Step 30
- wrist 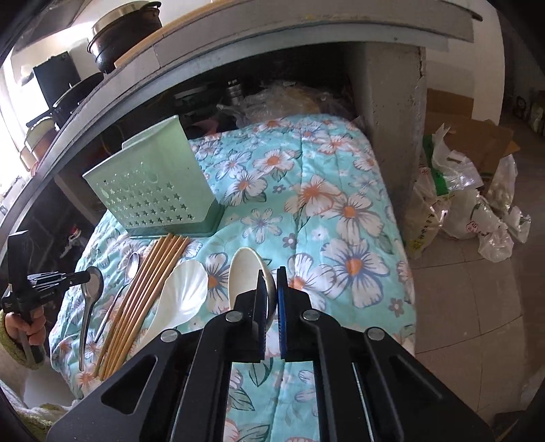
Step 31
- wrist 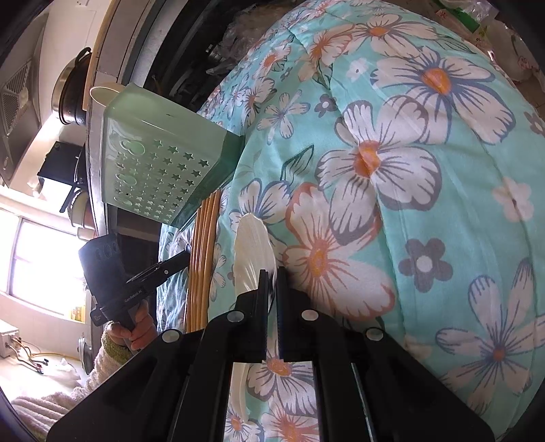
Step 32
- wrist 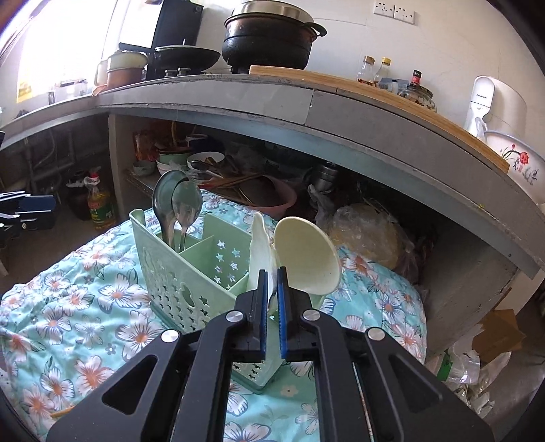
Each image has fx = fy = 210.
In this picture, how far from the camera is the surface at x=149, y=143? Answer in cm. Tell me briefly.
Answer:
Around 91.2 centimeters.
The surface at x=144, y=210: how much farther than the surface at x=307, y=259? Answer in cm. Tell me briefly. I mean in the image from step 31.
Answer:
16.3 centimeters more distance.
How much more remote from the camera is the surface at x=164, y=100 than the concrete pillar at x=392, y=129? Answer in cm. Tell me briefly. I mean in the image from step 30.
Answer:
37.8 centimeters.
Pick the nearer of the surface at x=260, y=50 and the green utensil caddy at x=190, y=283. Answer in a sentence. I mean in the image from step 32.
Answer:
The green utensil caddy at x=190, y=283 is in front.
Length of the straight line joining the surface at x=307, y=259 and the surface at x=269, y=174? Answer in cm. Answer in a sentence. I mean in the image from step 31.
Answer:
My estimate is 7.0 centimeters.
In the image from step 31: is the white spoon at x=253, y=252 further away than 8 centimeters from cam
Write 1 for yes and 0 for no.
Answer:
1
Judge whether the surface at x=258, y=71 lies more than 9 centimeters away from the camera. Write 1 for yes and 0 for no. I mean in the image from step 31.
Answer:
1
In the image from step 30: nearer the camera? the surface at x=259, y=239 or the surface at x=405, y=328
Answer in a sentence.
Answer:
The surface at x=405, y=328 is the nearer one.
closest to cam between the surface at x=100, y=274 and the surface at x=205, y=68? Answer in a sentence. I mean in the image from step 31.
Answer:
The surface at x=100, y=274 is closer.
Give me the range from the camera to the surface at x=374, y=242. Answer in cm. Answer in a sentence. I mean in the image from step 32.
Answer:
It's 42.9 centimeters away.
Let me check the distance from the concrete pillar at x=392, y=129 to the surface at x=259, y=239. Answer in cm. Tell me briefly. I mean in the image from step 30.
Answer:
About 39.1 centimeters.
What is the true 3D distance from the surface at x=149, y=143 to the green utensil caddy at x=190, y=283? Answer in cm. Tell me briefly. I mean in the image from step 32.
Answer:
Somewhere around 107.4 centimeters.
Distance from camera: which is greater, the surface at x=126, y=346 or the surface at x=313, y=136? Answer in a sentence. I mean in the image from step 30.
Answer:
The surface at x=313, y=136, it's more distant.
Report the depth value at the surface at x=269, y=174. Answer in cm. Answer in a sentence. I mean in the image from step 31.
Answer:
That's 14.3 centimeters.
